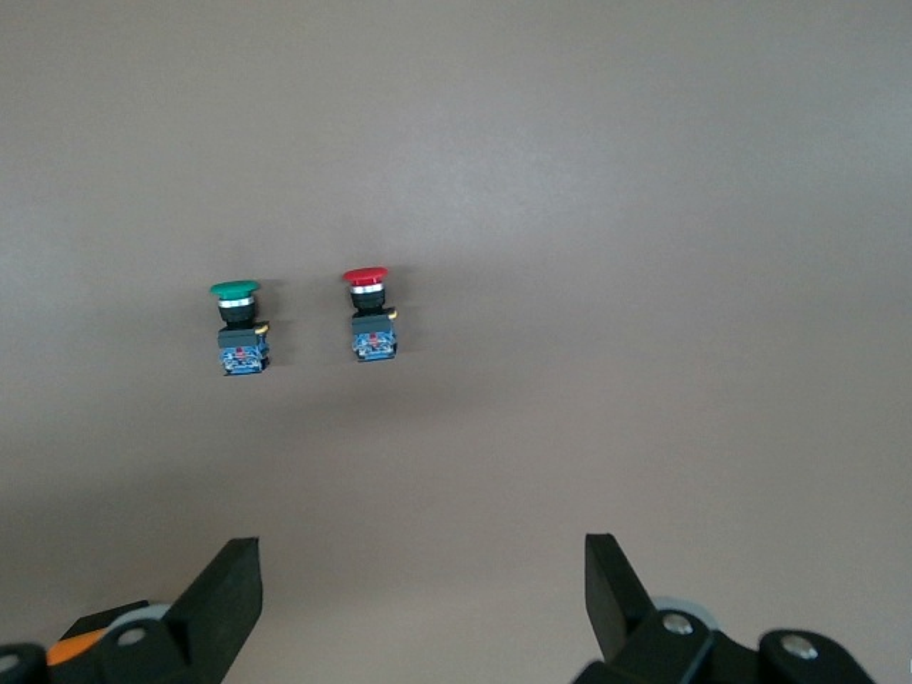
lateral gap from the gripper to the green button near (238, 321) (millimeters; positive means left): 175
horizontal and vertical TCP correction for the red button near (368, 305) (millimeters; use signs: + is left and up): [64, 57]
gripper advance to level with the red button near (368, 305) (millimeters): 316
fingertip plane to the green button near (238, 321) (millimeters): 316
the green button near (238, 321) vertical alignment error from the tool axis, hand camera (millimeters; count up as positive): 43
